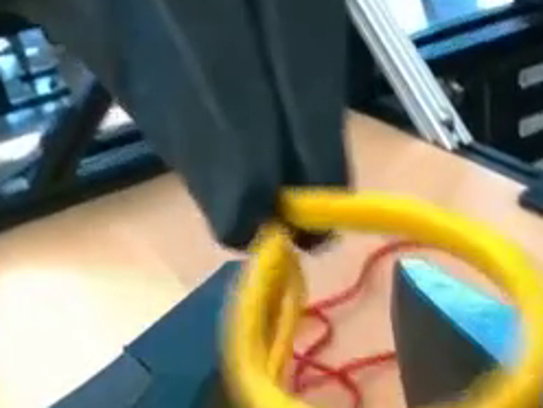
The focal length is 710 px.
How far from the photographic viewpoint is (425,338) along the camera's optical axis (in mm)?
94

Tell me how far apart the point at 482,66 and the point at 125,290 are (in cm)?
35.0

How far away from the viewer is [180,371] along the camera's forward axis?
0.230ft

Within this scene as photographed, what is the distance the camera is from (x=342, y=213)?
2.49 inches

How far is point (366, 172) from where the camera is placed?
1.417 feet

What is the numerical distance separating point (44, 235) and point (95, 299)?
0.093 metres

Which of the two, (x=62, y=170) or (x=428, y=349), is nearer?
(x=428, y=349)

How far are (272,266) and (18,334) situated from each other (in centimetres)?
30.3

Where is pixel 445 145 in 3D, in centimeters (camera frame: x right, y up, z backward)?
(10.8, 3.6, -44.3)

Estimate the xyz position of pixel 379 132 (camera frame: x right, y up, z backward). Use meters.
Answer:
(0.073, 0.048, -0.480)

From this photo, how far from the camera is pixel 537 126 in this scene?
0.605m

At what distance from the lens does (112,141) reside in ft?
1.618

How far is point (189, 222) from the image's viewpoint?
41.1cm

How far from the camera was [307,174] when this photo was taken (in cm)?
6.4

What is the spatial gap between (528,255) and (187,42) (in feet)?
0.947

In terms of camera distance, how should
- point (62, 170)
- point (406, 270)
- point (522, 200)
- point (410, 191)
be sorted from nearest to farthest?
point (406, 270) < point (522, 200) < point (410, 191) < point (62, 170)

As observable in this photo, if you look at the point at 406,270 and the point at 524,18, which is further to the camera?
the point at 524,18

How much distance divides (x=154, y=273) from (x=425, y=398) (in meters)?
0.286

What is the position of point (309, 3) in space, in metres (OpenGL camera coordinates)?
(0.004, 0.020, -0.071)

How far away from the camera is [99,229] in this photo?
1.398 feet

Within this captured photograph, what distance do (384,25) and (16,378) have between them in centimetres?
31.7

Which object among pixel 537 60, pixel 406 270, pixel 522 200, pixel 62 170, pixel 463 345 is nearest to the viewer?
pixel 463 345

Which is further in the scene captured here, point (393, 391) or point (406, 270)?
point (393, 391)
